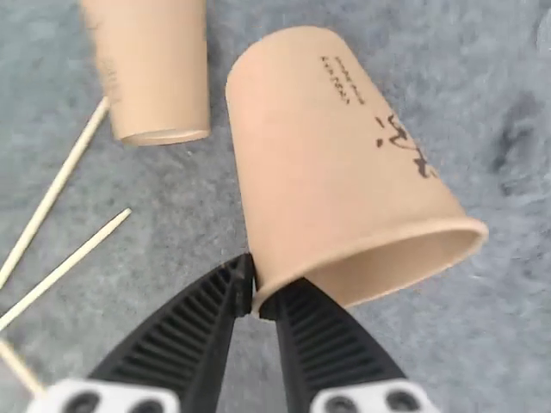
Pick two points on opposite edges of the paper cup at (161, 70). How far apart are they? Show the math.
Real size ~ 5.8 cm
Edges: (100, 73), (207, 69)
Size in pixels = sqrt((207 - 100)**2 + (73 - 69)**2) = 107 px
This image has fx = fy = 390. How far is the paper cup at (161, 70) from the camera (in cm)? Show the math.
Distance = focal length * real size / size in pixels = 390 * 5.8 / 107 = 21.1 cm
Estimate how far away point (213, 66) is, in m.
0.26
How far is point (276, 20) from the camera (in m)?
0.27
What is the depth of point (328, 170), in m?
0.11
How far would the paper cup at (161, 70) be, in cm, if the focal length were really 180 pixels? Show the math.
Distance = focal length * real size / size in pixels = 180 * 5.8 / 107 = 9.8 cm
